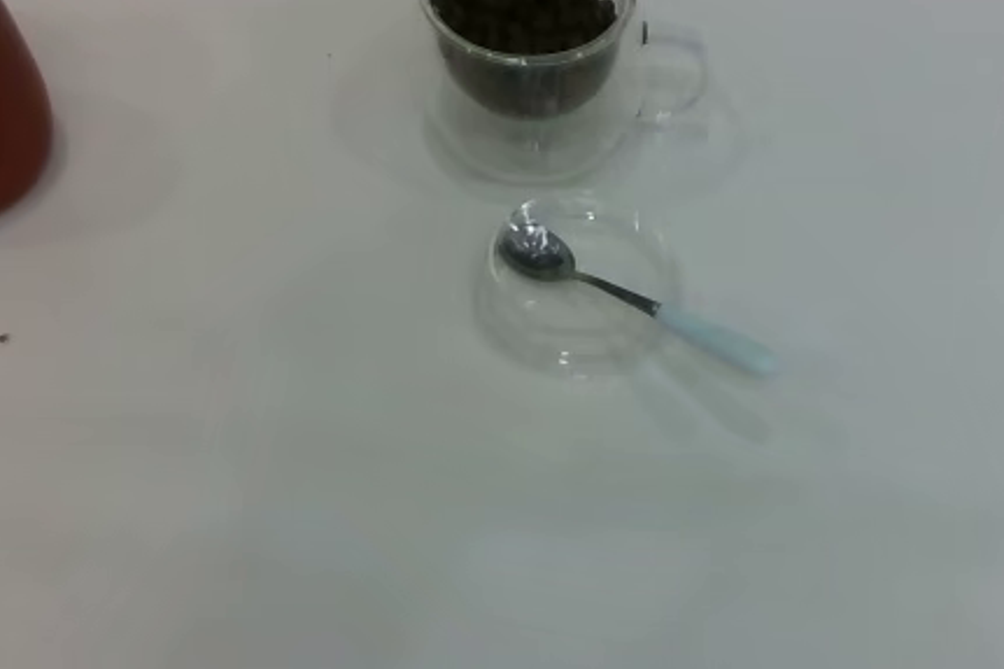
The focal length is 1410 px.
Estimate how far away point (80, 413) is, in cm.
54.0
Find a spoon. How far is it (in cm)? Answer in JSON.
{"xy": [532, 248], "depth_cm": 59.5}
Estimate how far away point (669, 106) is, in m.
0.648
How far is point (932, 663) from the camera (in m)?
0.511
